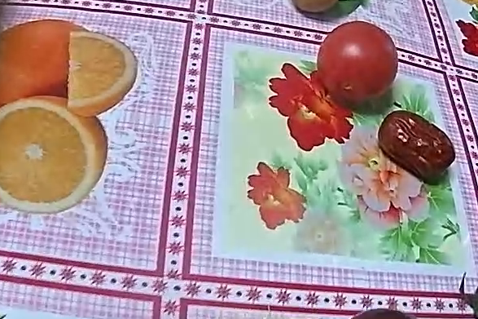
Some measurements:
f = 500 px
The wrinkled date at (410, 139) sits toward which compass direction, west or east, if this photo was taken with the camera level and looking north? east
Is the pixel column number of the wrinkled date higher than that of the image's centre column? yes
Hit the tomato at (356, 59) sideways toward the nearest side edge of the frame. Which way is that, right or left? right
